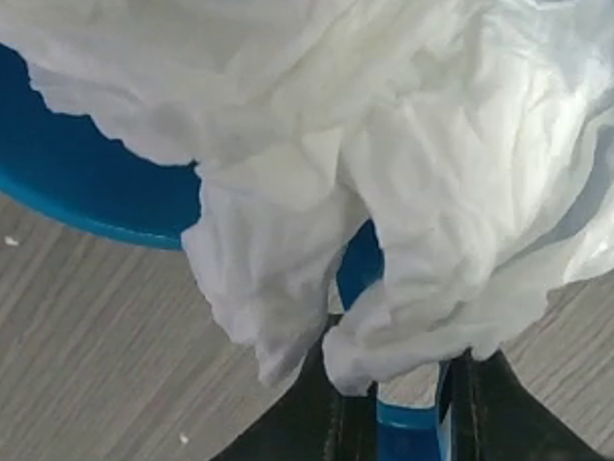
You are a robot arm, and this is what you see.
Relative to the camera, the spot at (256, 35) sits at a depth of 8 centimeters.
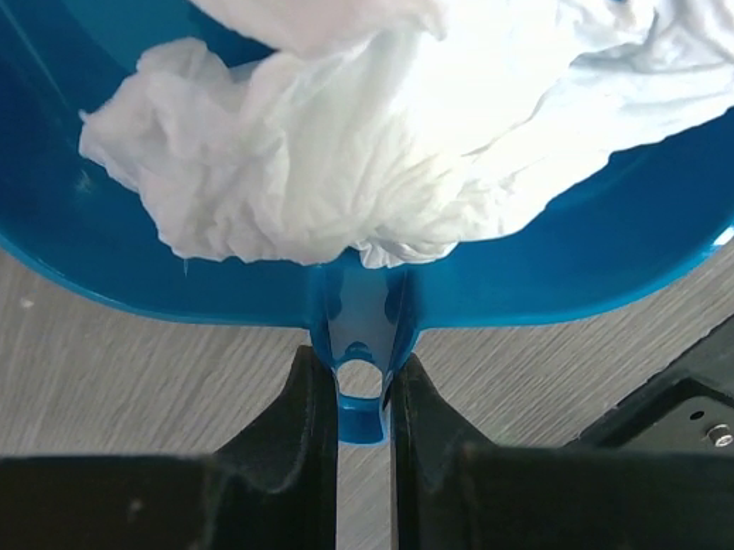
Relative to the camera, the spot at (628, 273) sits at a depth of 9 centimeters.
